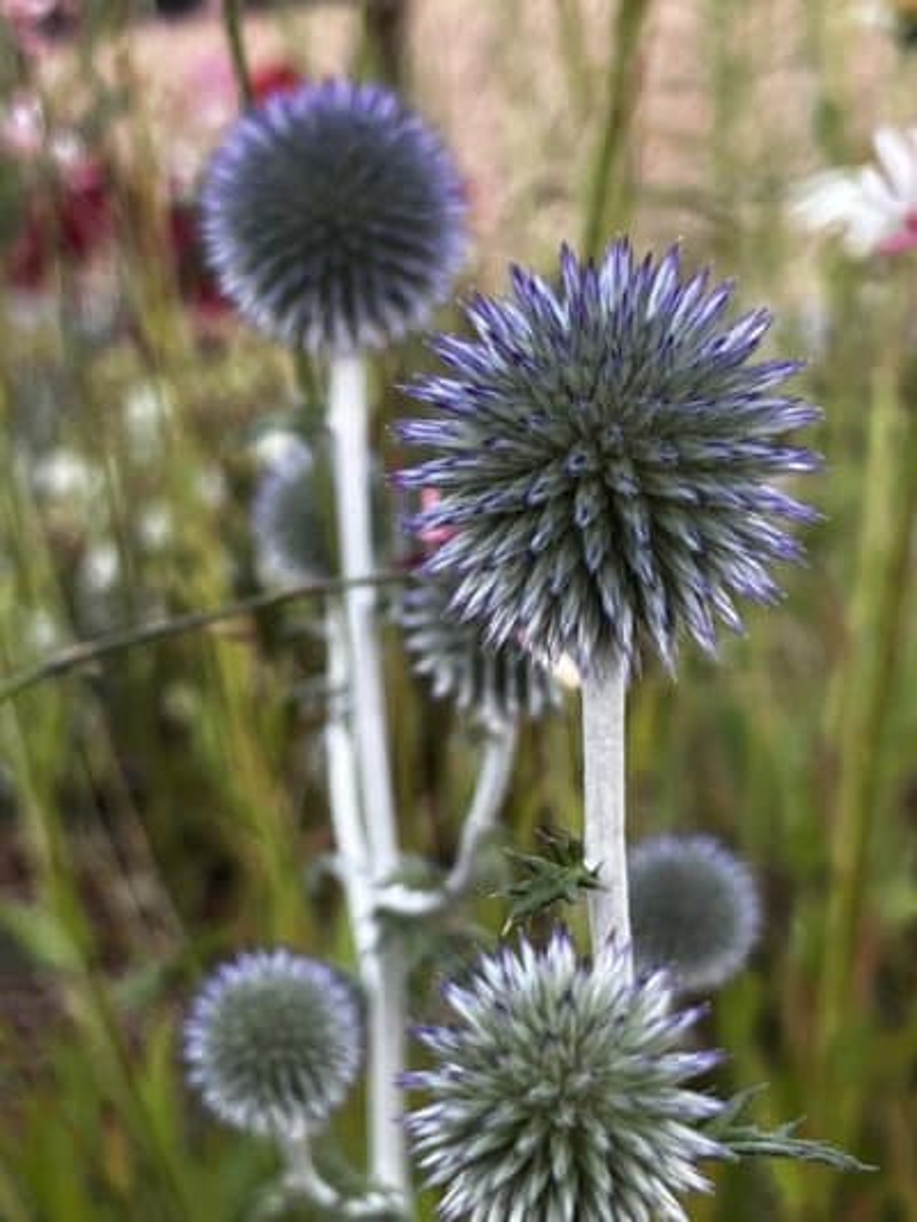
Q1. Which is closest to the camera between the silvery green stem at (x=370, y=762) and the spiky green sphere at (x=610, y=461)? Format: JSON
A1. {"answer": "spiky green sphere"}

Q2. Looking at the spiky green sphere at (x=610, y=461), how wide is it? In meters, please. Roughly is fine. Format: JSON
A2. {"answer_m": 0.04}

